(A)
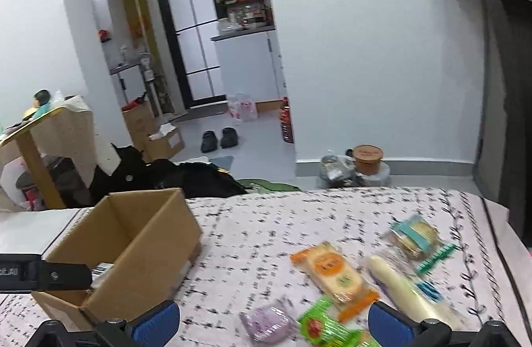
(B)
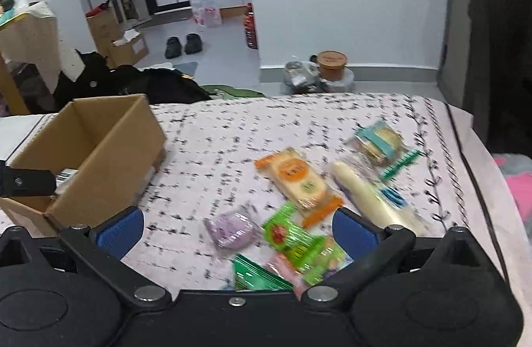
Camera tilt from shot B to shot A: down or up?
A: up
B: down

A: up

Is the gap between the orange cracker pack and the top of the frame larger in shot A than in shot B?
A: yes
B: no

A: yes

